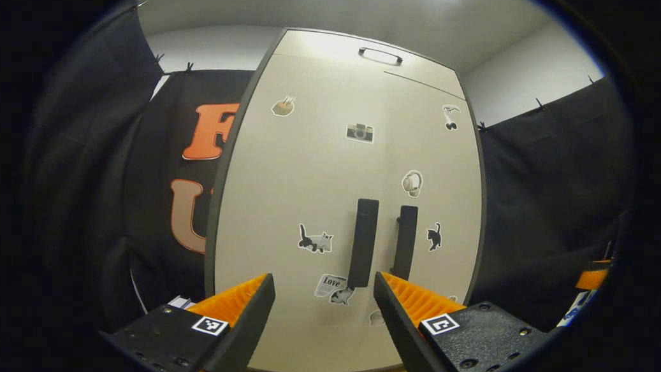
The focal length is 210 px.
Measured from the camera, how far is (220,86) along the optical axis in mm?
804

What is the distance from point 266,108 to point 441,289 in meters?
0.484

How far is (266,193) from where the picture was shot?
284 mm

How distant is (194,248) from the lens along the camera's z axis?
2.165ft

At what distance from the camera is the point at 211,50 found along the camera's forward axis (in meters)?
0.863

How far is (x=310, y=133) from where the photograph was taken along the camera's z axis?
315 mm

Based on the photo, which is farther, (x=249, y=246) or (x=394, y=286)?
(x=249, y=246)

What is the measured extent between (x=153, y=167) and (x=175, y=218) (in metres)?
0.283

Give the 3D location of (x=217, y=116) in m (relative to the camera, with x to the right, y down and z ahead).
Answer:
(-0.505, -0.354, 0.764)

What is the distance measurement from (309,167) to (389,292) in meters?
0.228

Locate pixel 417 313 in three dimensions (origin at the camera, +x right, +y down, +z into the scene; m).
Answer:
(0.048, 0.080, 0.084)

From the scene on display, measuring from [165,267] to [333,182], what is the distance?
0.917m

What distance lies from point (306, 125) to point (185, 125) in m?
0.765

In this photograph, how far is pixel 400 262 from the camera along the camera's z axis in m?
0.257

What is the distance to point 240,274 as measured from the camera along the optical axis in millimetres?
252

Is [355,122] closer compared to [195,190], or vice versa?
[355,122]

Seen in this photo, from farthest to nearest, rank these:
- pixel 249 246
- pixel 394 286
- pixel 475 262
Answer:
pixel 475 262 → pixel 249 246 → pixel 394 286

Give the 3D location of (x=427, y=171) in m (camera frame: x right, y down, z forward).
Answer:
(0.171, -0.029, 0.330)

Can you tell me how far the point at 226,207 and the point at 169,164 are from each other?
2.246 ft

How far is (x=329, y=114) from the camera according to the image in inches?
12.94

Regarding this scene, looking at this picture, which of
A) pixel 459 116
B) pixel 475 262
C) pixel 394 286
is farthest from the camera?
pixel 459 116

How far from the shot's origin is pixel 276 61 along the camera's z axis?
1.147ft

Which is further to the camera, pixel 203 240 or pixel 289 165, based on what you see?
pixel 203 240
